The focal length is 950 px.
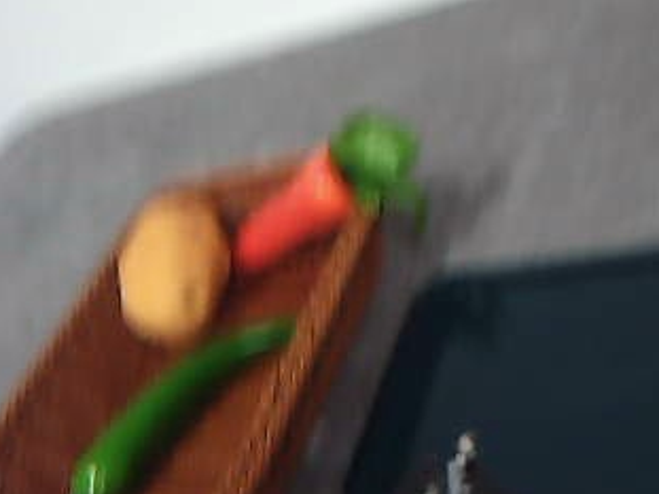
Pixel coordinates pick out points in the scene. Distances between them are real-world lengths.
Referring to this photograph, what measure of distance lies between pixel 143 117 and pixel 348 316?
479mm

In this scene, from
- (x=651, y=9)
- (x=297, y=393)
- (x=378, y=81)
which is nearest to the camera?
(x=297, y=393)

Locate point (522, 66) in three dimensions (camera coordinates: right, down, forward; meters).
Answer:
(0.136, -0.127, 0.669)

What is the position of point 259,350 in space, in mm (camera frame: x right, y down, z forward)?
(-39, 59, 544)

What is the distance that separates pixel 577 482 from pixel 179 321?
0.885 ft

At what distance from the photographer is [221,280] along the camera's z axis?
58.7 centimetres

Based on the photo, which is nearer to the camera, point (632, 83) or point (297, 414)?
point (297, 414)

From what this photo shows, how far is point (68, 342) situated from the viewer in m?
0.580

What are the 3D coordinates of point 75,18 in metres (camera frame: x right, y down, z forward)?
(-0.244, -0.222, 0.988)

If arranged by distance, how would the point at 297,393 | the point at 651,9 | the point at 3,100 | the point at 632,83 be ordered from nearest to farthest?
the point at 297,393 → the point at 632,83 → the point at 651,9 → the point at 3,100

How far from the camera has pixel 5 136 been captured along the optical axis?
43.07 inches

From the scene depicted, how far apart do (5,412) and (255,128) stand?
0.344 meters

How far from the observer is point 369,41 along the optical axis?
82.7 centimetres

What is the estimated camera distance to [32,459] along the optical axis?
1.783 feet

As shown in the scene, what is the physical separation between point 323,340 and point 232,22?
532mm

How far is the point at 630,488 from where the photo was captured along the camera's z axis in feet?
1.227

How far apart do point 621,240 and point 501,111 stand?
7.08 inches

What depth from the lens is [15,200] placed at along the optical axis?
0.942 metres

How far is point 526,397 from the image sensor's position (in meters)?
0.438

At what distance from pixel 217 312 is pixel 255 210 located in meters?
0.068

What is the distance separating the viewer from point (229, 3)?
91.2cm

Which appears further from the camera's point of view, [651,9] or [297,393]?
[651,9]
